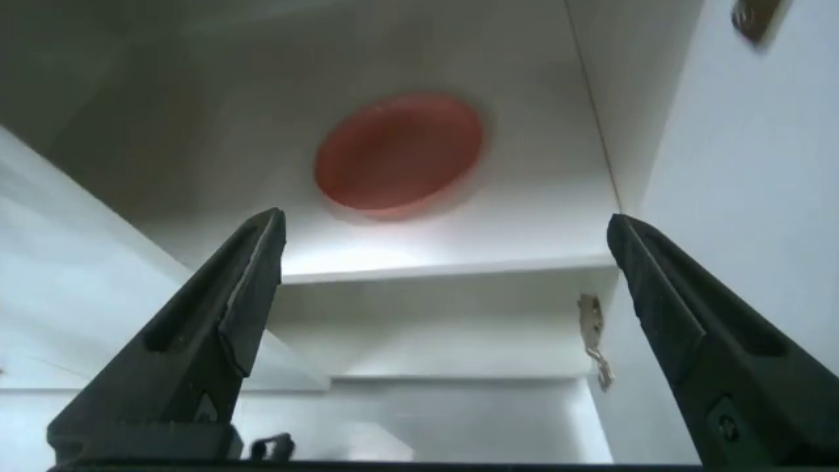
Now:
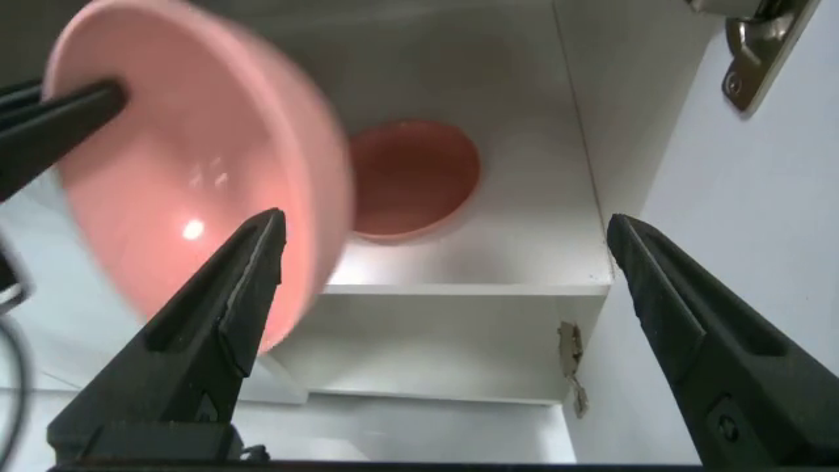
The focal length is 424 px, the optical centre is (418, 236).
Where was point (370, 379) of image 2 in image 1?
[389, 363]
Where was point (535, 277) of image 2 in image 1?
[549, 249]
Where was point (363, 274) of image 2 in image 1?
[368, 257]
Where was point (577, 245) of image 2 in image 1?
[591, 213]
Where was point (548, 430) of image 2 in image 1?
[576, 404]
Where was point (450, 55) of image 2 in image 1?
[447, 21]
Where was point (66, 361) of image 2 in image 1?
[88, 362]
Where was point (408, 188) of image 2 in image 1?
[409, 163]
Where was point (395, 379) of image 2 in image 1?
[414, 361]
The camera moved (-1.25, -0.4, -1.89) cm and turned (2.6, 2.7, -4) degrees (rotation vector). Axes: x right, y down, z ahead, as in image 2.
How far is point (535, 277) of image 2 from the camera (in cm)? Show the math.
Same point in image 1: (549, 249)
Lens distortion: small
With the camera's turn undone = (549, 249) rotated by (-2.6, -2.7, 4) degrees = (526, 276)
Parallax in x = 526 - 535 = -9 px, too small to triangulate
Depth ≈ 33.7 cm
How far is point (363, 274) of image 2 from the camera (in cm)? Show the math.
Same point in image 1: (368, 257)
Lens distortion: small
With the camera's turn undone = (368, 257) rotated by (-2.6, -2.7, 4) degrees = (345, 272)
Parallax in x = 345 - 363 = -18 px
Pixels from centre = 345 - 418 = -73 px
Depth = (focal length * move right - pixels from centre * move ahead) / parallax = (424 * (-1.25) - (-73) * (-1.89)) / (-18) = (-530 - 137.97) / (-18) = -667.97 / (-18) = 37.1 cm
